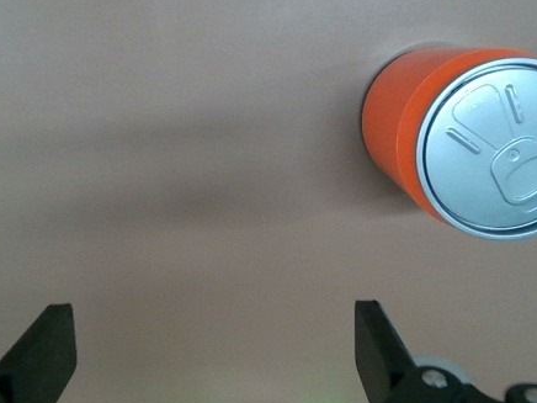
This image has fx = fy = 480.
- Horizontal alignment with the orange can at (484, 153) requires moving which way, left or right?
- right
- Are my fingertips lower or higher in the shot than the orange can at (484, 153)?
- lower
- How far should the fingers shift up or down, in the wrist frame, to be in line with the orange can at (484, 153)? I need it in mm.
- up by 14 mm
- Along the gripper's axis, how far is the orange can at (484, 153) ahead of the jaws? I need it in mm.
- 256 mm
